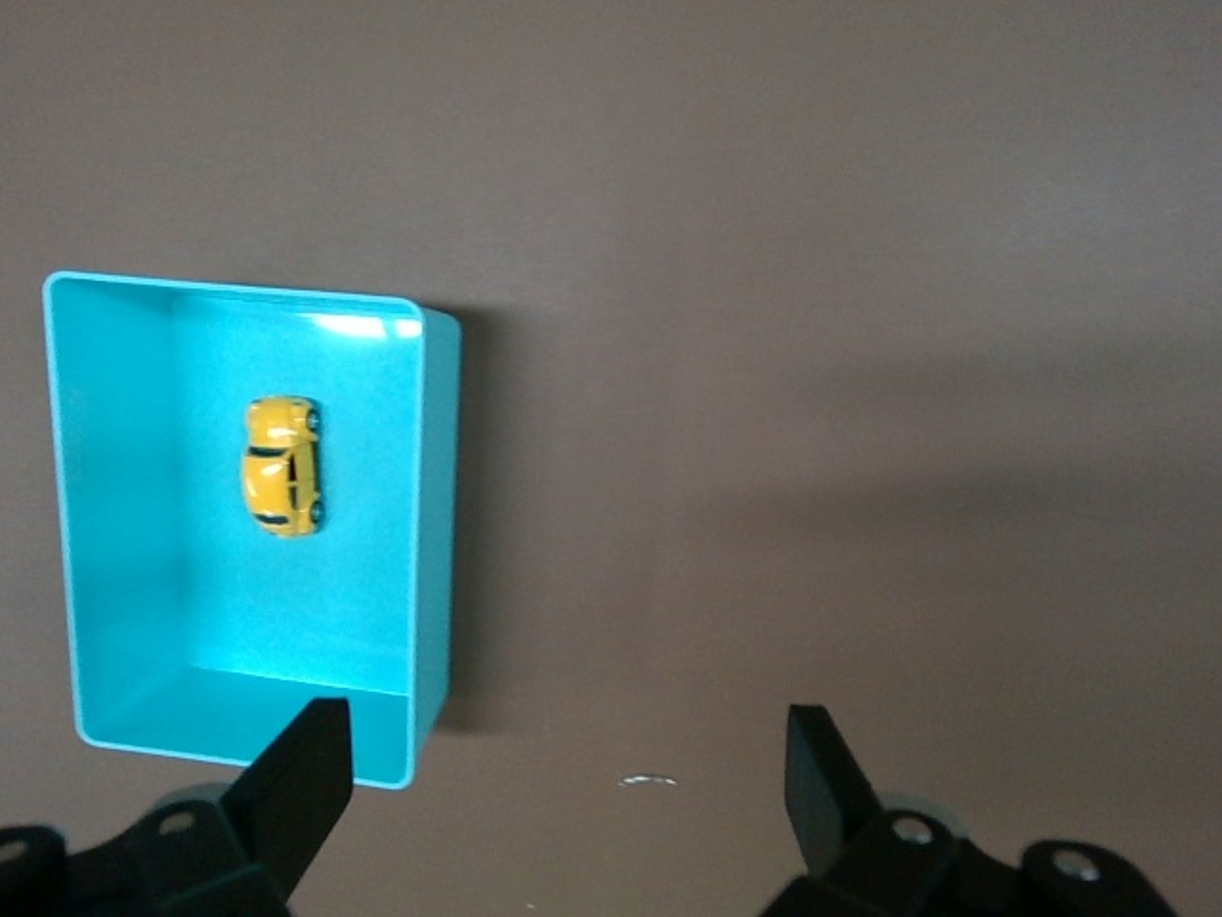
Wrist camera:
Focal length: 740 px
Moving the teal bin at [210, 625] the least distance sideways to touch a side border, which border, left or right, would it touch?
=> Left
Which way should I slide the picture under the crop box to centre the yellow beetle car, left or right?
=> Right
